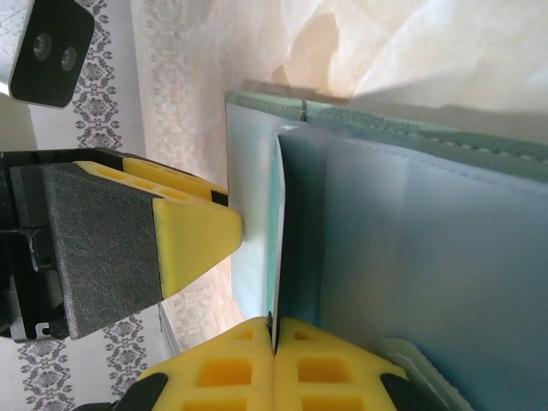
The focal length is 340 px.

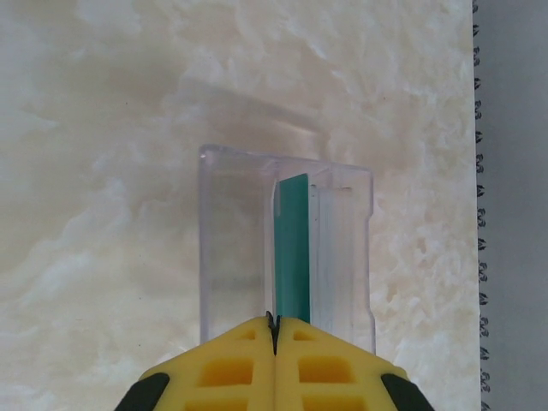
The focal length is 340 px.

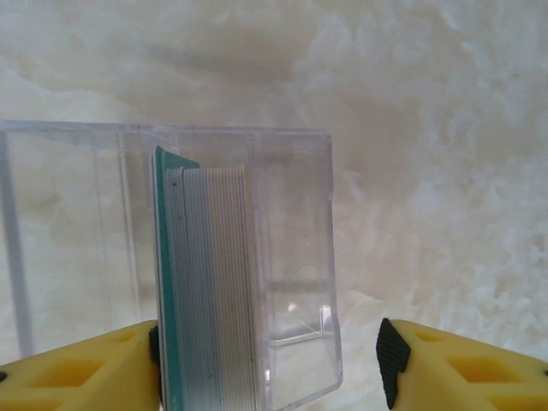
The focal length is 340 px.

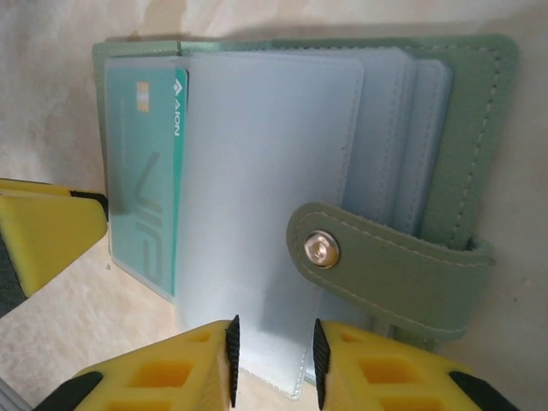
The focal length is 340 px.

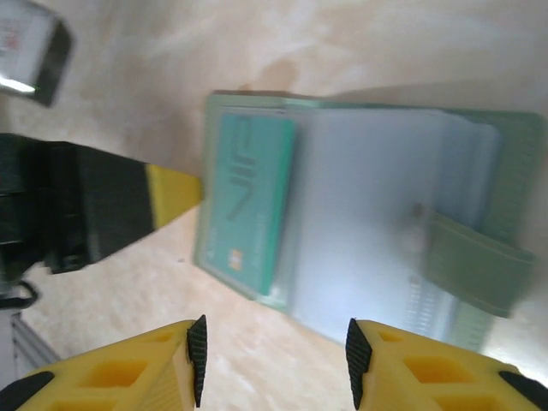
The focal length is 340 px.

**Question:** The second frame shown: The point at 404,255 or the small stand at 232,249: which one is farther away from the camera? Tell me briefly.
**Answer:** Farther: the point at 404,255

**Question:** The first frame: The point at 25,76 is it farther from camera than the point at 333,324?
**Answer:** yes

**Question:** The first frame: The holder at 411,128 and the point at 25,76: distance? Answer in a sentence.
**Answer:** I'd say 13.2 centimeters.

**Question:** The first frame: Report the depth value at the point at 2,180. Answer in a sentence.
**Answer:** I'd say 10.9 centimeters.

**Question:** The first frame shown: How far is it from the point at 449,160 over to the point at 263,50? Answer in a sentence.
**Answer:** I'd say 9.2 centimeters.

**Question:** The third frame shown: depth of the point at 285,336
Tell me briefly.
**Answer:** 17.6 centimeters.

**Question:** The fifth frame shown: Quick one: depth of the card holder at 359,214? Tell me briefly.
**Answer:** 13.4 centimeters or so.

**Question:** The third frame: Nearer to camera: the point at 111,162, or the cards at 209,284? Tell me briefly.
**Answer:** The cards at 209,284, by the look of it.

